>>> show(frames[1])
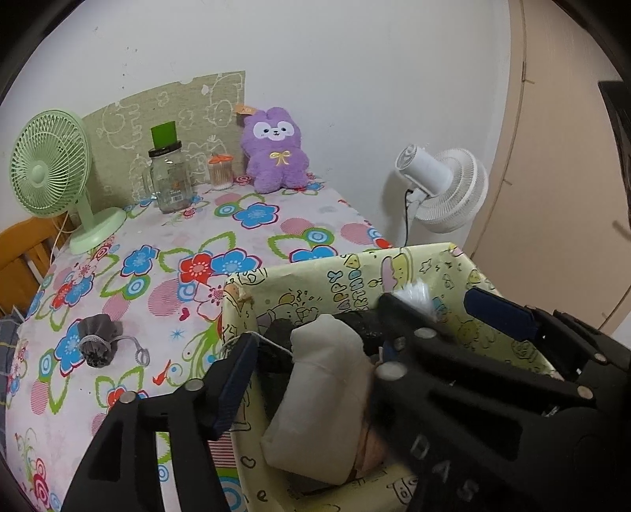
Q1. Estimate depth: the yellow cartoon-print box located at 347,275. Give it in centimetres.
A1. About 18 cm

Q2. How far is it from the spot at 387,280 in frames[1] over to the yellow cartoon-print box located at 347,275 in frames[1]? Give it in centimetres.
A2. About 4 cm

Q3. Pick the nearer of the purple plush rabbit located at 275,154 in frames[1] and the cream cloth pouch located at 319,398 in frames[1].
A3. The cream cloth pouch

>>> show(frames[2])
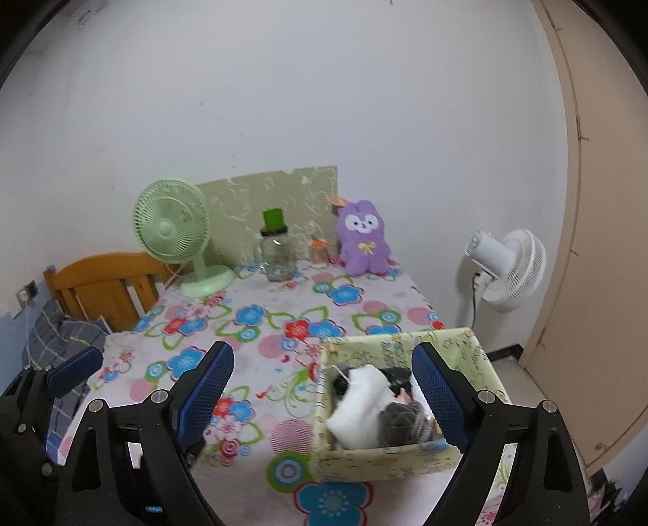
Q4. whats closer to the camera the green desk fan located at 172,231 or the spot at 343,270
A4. The green desk fan located at 172,231

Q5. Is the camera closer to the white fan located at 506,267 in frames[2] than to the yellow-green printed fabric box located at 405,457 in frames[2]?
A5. Nope

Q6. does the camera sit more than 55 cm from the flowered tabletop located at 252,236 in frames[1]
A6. Nope

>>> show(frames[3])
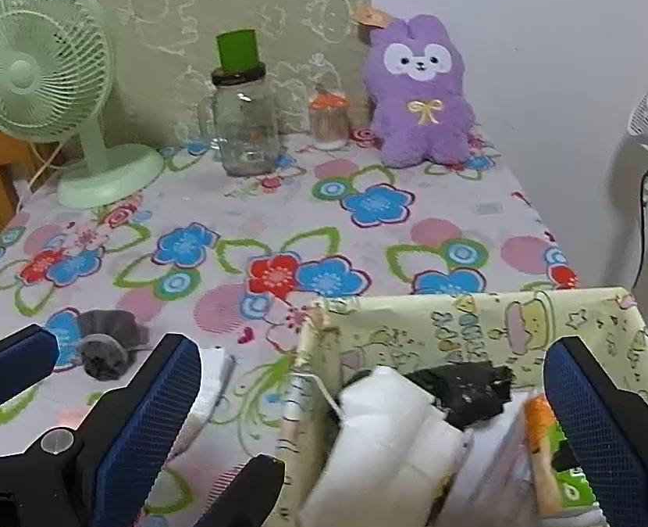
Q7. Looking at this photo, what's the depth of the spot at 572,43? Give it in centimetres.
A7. About 63 cm

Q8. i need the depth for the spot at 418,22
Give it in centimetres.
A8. About 61 cm

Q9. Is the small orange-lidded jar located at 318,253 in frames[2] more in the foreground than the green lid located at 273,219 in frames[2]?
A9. Nope

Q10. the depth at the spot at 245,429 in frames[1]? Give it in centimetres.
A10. About 9 cm

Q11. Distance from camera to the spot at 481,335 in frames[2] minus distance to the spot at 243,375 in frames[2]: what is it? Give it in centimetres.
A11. About 63 cm

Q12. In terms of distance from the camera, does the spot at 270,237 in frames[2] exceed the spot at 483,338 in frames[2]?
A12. Nope

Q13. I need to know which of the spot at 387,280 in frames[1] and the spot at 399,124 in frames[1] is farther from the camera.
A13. The spot at 399,124 in frames[1]

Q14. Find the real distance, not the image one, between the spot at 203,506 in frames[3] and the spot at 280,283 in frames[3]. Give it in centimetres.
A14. About 22 cm

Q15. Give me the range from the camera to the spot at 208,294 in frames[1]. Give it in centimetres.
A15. About 27 cm

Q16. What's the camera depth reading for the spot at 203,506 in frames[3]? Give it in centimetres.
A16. About 28 cm

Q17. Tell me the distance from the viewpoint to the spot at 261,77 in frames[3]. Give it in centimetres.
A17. About 56 cm

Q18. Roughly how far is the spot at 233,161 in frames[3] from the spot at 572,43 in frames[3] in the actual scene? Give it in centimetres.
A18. About 55 cm

